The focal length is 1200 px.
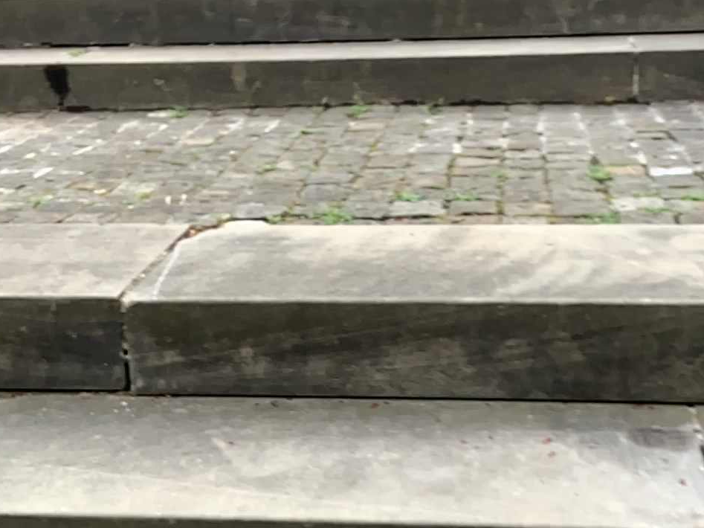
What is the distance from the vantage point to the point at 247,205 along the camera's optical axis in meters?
2.18

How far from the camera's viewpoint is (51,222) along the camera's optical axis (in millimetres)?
2090

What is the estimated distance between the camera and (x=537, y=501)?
4.53 ft

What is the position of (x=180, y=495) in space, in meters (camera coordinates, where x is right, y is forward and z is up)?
(-0.20, 1.43, -0.27)

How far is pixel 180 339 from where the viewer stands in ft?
5.49

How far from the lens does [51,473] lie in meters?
1.51

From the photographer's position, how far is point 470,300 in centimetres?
160

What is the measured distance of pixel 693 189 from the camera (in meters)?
2.11

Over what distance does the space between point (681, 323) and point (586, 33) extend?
1733 mm

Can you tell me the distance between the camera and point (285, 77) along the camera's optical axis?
10.5ft

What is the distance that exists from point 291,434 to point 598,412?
0.40 m

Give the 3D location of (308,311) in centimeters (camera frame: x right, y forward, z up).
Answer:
(-6, 164, -6)

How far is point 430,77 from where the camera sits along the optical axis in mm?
3113

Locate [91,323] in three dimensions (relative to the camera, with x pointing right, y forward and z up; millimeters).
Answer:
(-363, 1699, -81)
